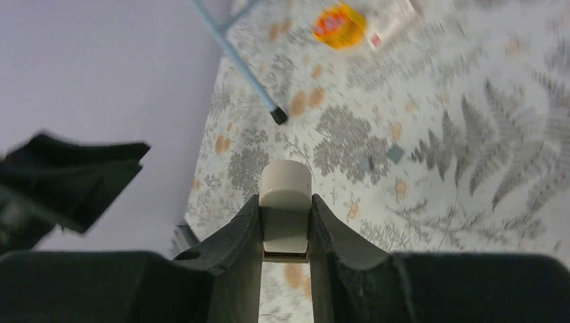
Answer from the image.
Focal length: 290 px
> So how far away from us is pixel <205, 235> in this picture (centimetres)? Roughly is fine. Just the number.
64
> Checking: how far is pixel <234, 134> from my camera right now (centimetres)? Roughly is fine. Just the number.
59
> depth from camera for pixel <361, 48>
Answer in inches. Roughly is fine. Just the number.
14
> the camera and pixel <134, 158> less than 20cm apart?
No
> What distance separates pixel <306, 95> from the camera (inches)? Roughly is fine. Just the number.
17
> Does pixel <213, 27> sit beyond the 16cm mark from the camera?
Yes
